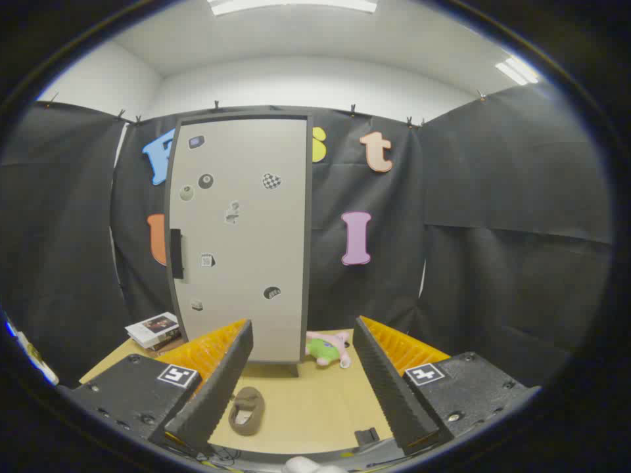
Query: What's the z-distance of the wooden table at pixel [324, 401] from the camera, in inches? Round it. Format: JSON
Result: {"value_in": 17}
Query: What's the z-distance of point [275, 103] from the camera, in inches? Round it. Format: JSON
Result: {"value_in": 40}
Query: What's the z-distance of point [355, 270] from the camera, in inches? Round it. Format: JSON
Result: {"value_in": 43}
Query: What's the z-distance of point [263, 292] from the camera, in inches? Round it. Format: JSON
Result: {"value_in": 18}
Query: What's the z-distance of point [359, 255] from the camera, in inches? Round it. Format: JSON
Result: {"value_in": 43}
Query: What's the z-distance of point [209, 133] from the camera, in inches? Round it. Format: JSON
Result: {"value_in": 16}
